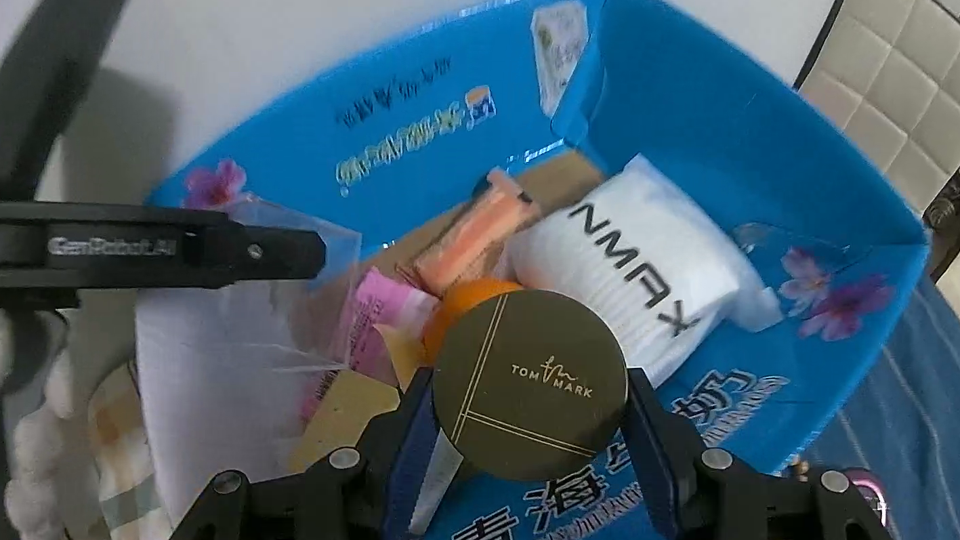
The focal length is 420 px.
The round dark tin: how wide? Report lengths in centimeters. Approx. 5.3 cm
